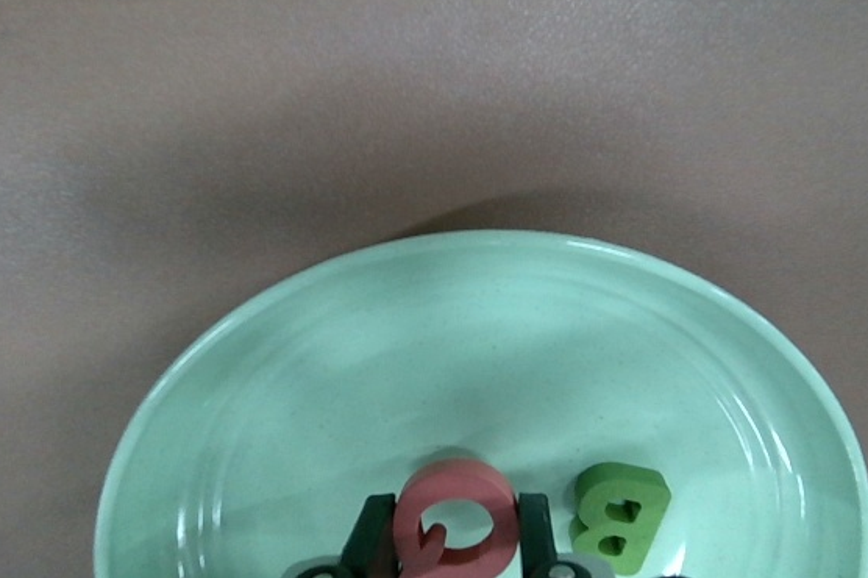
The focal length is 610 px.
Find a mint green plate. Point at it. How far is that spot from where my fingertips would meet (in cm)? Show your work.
Where the fingertips would meet: at (455, 527), depth ≈ 16.4 cm
Mint green plate: at (542, 355), depth ≈ 15.9 cm
Forward = object depth - fingertip depth = 15.9 - 16.4 = -0.5 cm
Right of the fingertips ≈ 2.3 cm
Down from the fingertips ≈ -4.7 cm
Distance = √(forward² + right² + down²) = √((-0.5)² + 2.3² + (-4.7)²) = 5.3 cm
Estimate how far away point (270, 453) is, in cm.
16.6
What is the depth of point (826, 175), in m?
0.148
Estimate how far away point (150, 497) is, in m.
0.152
